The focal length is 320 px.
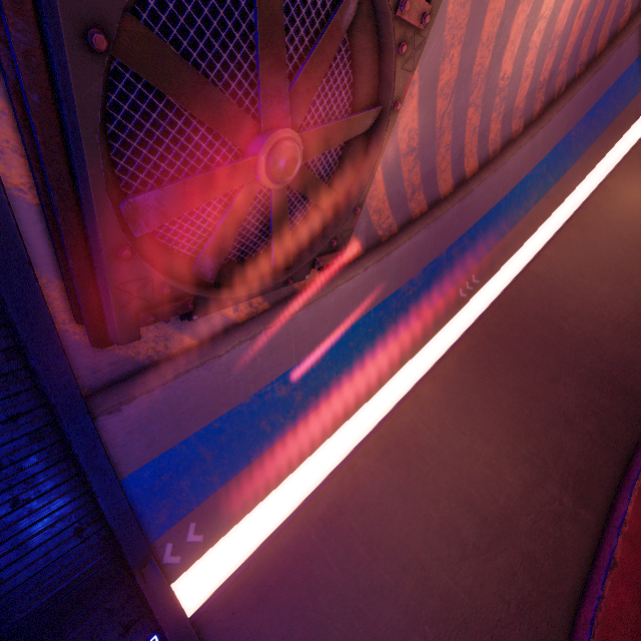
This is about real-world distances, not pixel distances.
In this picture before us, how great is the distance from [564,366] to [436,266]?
610cm

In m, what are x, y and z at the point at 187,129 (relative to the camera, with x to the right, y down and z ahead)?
(-1.74, -2.50, 4.20)

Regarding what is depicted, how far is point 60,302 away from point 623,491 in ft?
49.0

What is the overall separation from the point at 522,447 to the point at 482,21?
12114 mm

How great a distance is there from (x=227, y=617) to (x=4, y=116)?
8.93m

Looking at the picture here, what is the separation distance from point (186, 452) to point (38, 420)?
3049mm

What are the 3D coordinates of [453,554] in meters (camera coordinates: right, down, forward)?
(3.42, 6.03, 8.26)

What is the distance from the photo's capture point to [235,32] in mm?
3910

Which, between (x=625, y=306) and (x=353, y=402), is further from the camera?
(x=625, y=306)

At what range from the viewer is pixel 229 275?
20.9ft

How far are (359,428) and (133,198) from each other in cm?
893

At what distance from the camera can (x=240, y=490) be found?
25.7 ft

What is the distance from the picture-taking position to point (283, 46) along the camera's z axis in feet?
13.1

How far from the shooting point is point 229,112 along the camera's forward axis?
4.23 m

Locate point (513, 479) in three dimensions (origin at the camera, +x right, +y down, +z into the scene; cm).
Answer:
(585, 482, 973)

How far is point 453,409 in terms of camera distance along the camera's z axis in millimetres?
10945

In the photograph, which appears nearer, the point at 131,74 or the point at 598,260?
the point at 131,74

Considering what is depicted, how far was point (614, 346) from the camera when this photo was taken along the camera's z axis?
12664 millimetres

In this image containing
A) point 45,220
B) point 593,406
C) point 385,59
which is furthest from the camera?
point 593,406

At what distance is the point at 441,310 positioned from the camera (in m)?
12.8

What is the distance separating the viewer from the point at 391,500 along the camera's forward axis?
29.0 feet

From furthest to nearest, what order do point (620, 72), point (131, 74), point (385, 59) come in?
point (620, 72) > point (385, 59) > point (131, 74)
